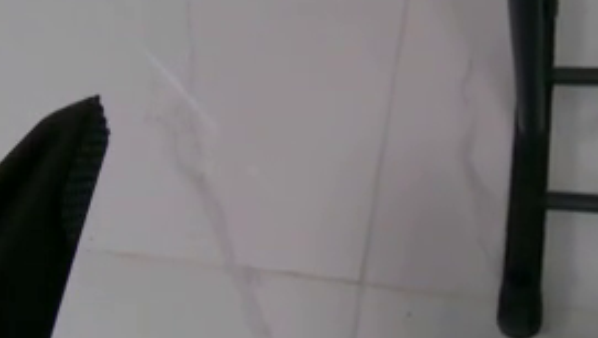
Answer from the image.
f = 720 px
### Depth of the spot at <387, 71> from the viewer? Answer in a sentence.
The range from the camera to the spot at <387, 71> is 81.9 centimeters.

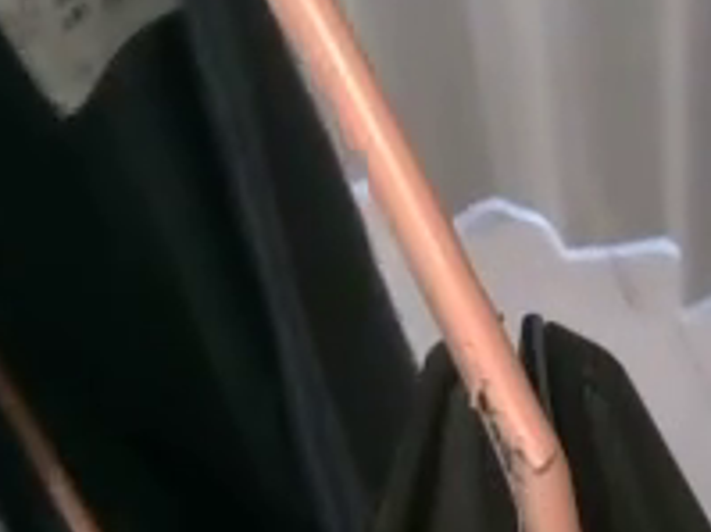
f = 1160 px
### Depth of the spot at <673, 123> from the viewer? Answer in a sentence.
The range from the camera to the spot at <673, 123> is 135.8 centimeters.

